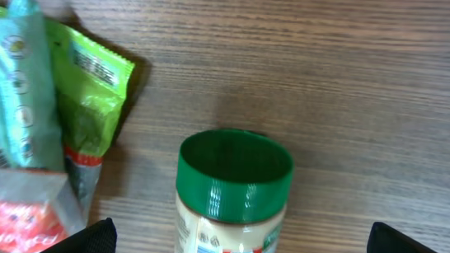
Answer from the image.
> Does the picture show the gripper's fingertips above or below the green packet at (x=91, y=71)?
Below.
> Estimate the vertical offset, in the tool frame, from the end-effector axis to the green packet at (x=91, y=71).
1.5 in up.
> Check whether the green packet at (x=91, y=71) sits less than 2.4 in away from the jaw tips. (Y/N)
N.
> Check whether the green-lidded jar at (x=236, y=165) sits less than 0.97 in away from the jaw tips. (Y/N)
N.
